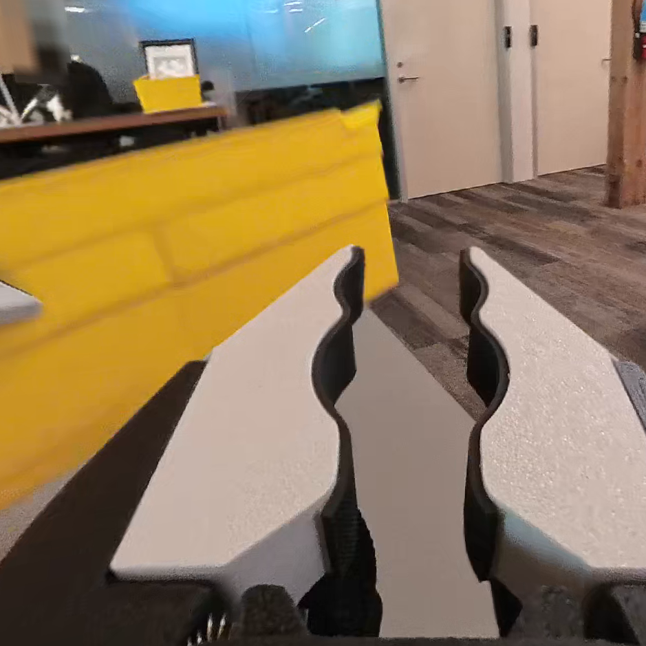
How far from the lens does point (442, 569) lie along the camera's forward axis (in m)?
0.294

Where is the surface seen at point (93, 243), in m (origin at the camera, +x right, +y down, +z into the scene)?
(-0.078, -0.030, 0.215)

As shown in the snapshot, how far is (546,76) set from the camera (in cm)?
421.6

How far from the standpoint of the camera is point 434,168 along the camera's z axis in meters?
4.317

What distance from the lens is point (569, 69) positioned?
4234mm

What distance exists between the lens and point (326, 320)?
10.7 cm

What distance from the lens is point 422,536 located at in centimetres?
31.7

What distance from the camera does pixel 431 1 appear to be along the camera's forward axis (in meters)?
3.872

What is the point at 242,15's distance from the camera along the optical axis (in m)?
3.731

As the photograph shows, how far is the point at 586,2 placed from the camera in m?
4.070

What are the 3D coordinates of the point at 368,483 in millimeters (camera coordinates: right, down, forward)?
(35, 104, 369)

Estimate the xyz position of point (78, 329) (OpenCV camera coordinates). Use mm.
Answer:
(-84, 2, 218)

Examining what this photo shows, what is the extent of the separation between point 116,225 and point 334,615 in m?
0.197
